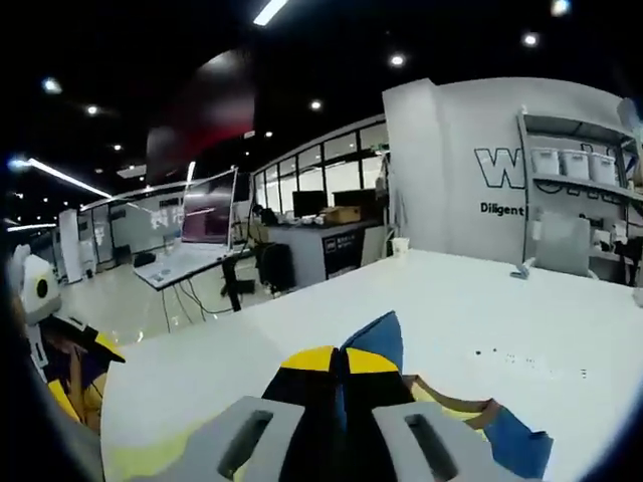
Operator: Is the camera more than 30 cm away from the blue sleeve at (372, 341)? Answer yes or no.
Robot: No.
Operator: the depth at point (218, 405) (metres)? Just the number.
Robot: 0.202
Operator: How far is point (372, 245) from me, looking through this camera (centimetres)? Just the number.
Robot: 257.1
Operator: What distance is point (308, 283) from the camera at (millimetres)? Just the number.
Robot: 2449
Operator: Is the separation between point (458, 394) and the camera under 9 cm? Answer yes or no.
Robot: No.
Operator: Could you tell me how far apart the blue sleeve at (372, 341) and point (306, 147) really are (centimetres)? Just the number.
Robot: 508.4
